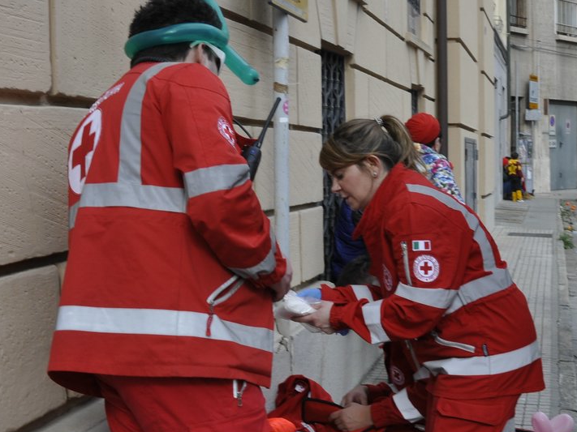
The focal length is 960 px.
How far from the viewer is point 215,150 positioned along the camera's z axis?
7.99 feet

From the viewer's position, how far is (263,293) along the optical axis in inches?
106

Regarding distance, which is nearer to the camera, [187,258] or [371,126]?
[187,258]

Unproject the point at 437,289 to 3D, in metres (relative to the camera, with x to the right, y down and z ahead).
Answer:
(0.48, 0.24, 3.13)

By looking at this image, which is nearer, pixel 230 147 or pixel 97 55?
pixel 230 147

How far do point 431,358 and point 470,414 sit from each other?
249 mm

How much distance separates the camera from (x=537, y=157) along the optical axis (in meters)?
32.9

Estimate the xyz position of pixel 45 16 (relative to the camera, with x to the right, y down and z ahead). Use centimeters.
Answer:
(-75, -62, 300)

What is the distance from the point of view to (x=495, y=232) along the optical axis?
17.1 m

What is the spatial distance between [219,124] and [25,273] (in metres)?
0.84

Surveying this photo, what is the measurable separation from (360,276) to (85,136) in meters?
2.18

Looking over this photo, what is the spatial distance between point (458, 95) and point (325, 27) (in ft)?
26.6

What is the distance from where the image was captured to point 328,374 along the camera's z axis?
5826mm

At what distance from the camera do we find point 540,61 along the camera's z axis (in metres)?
32.8

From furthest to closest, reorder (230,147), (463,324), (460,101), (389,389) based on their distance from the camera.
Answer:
(460,101)
(389,389)
(463,324)
(230,147)

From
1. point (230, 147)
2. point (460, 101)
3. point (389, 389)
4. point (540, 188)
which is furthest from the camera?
point (540, 188)

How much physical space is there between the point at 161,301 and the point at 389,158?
1.29m

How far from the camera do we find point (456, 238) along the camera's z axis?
317 centimetres

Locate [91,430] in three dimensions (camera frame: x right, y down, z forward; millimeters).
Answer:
(-639, 695, 3030)

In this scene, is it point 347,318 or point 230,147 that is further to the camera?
point 347,318

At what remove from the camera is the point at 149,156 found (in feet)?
8.19

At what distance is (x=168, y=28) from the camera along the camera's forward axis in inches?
108

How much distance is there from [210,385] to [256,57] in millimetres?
2790
